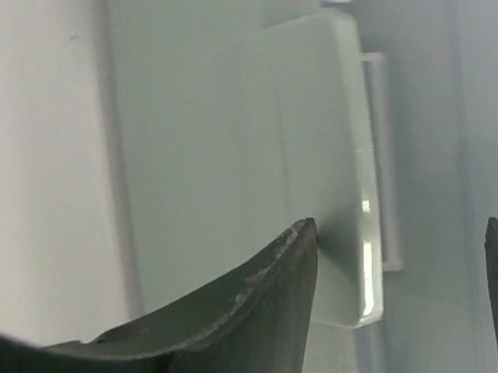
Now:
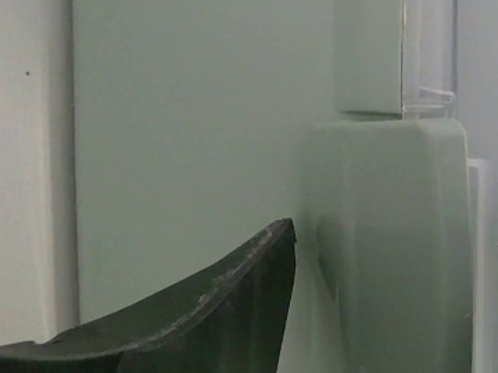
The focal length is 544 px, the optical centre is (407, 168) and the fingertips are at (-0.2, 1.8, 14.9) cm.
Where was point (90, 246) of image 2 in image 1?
[139, 193]
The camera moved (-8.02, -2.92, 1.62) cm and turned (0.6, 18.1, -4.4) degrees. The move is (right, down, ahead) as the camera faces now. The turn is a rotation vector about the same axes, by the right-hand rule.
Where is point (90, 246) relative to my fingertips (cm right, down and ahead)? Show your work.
In image 1: (139, 193)
Lens distortion: small
With the camera's turn undone = (139, 193) rotated by (-0.6, -18.1, 4.4) degrees = (-126, 172)
Shift in x = -126 - 90 = -216 px
Pixels from centre = -126 - 407 = -533 px
Depth = (focal length * move right - pixels from centre * move ahead) / shift = (544 * (-8.02) - (-533) * 1.62) / (-216) = (-4362.88 - (-863.46)) / (-216) = -3499.42 / (-216) = 16.2 cm
Right of the camera = (x - centre x) * depth / focal length = (90 - 407) * 16.2 / 544 = -9.4 cm
Down from the camera = (y - centre y) * depth / focal length = (246 - 168) * 16.2 / 544 = 2.3 cm
Offset = (right, down, depth) - fingertips = (-9.4, 2.3, 16.2) - (-0.2, 1.8, 14.9) = (-9.2, 0.5, 1.3) cm
Between the fingers? no
